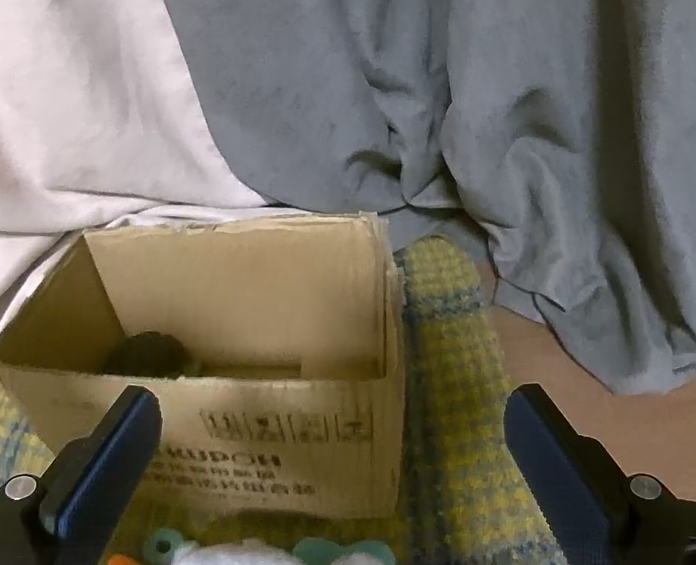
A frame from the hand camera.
**Question:** What's the camera's distance to the box seen at x=250, y=423 (inches)?
**Answer:** 8.3 in.

**Question:** Guess how far the checked cloth seen at x=469, y=498 is from the lens. Measure in inches.
**Answer:** 11.6 in.

**Question:** Distance between point x=461, y=75 and the box seen at x=250, y=423 please
Measure in inches.
**Answer:** 10.8 in.

**Question:** Is point x=281, y=433 more remote from the camera than point x=222, y=248?
**Answer:** No.

**Question:** Say which is nearer to the lens: point x=576, y=193 or point x=461, y=75.
**Answer:** Point x=461, y=75.

**Question:** Quick one: depth of point x=576, y=541 (inches)?
**Answer:** 2.8 in.

**Question:** Relative to point x=32, y=55, how far back does point x=589, y=95 sit (inches)?
**Answer:** 3.0 in.

